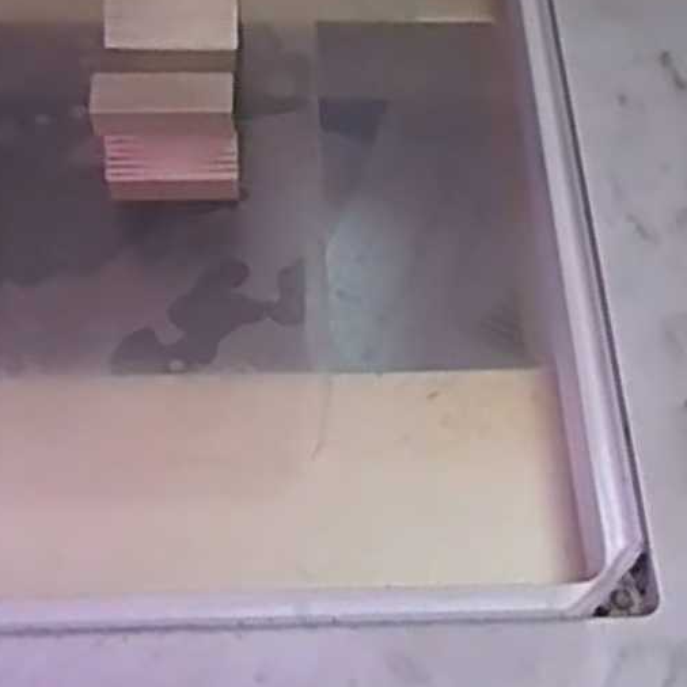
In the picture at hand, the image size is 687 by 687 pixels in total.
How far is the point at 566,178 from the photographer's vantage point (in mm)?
323

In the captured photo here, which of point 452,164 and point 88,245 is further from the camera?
point 452,164

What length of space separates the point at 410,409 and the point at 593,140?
0.327ft

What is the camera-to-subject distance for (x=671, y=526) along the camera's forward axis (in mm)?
276

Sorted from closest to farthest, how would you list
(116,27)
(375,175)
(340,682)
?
(340,682), (116,27), (375,175)

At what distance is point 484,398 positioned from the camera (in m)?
0.325

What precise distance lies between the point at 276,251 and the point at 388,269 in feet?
0.760

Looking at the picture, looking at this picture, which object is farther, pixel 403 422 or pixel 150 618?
pixel 403 422

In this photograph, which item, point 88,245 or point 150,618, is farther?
point 88,245

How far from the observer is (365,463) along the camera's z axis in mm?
314

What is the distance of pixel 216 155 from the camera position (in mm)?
302

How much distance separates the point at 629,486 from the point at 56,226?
17.1 centimetres

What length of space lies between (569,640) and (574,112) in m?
0.159

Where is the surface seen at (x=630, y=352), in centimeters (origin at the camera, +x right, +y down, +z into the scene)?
(7.8, 0.2, 29.8)

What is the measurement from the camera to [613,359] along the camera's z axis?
0.297 metres

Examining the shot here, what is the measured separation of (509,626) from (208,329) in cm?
10.8

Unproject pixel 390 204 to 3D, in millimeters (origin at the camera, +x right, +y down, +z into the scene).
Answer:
(24, -71, 551)

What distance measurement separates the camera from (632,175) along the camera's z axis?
32.4 cm

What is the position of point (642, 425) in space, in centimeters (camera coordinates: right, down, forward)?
(7.9, 2.1, 28.8)

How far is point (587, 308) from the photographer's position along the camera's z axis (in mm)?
304

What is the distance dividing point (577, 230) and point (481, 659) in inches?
4.89

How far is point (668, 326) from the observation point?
30.2 centimetres

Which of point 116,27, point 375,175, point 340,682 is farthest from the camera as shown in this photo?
point 375,175
